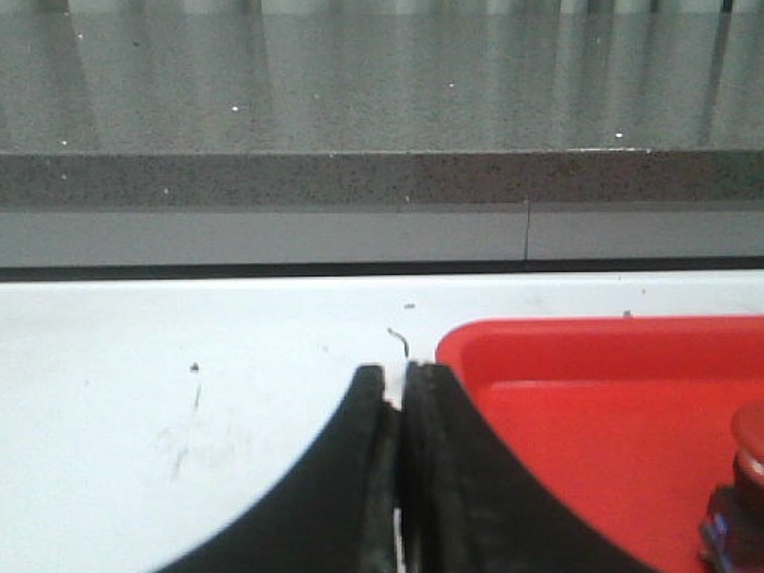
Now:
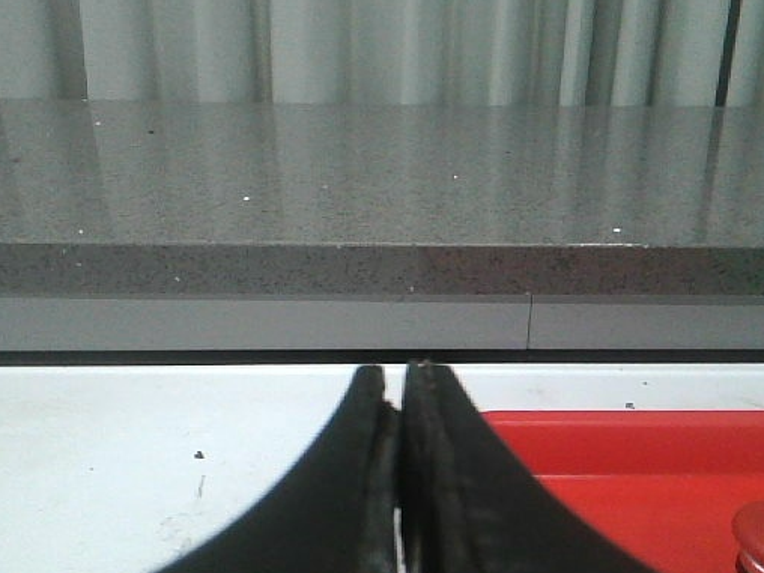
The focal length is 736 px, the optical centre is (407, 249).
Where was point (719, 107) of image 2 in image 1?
[725, 13]
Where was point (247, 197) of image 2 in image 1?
[236, 107]
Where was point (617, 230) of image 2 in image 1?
[619, 135]
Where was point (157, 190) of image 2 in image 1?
[142, 101]
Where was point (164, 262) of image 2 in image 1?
[151, 174]
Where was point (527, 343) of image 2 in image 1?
[524, 254]
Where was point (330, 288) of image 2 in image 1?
[323, 199]
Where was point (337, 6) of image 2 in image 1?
out of view
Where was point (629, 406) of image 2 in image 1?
[627, 314]
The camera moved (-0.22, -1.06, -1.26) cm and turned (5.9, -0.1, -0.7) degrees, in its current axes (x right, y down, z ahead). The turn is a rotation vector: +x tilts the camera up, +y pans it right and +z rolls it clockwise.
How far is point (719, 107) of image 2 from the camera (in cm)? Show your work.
In image 1: (725, 13)
Lens distortion: small
Without the rotation = (725, 13) rotated by (-5.9, 0.1, 0.7) degrees = (720, 98)
Shift in y = 98 - 107 = -9 px, too small to triangulate
Depth by eye: about 109.1 cm
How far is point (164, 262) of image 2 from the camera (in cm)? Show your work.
In image 1: (151, 174)
Lens distortion: small
Without the rotation = (151, 174) rotated by (-5.9, 0.1, 0.7) degrees = (154, 247)
Shift in y = 247 - 262 = -15 px
Pixels from centre = 247 - 249 = -2 px
Depth = (focal length * move down - pixels from centre * move ahead) / shift = (736 * (-1.06) - (-2) * (-1.26)) / (-15) = (-780.16 - 2.52) / (-15) = -782.68 / (-15) = 52.2 cm
